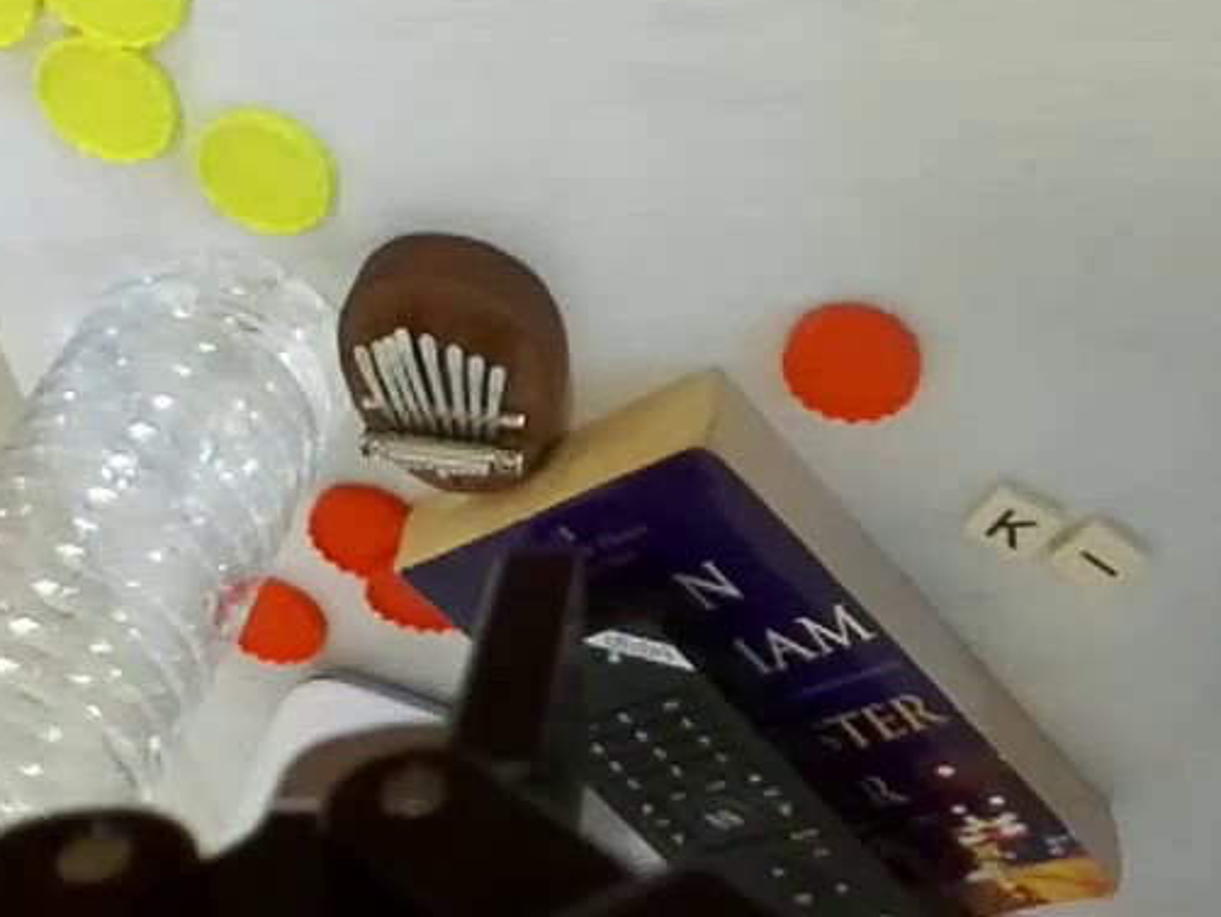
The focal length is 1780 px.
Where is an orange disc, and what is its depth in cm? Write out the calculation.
Pixel: (850, 363)
Endpoints: (781, 362), (920, 362)
Size in pixels = 920 - 781 = 139 px
Physical size: about 3.3 cm
Distance from the camera = focal length * physical size / size in pixels = 1780 * 3.3 / 139 = 42.3 cm
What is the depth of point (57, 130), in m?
0.41
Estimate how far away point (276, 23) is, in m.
0.39
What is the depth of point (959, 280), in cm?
39.7
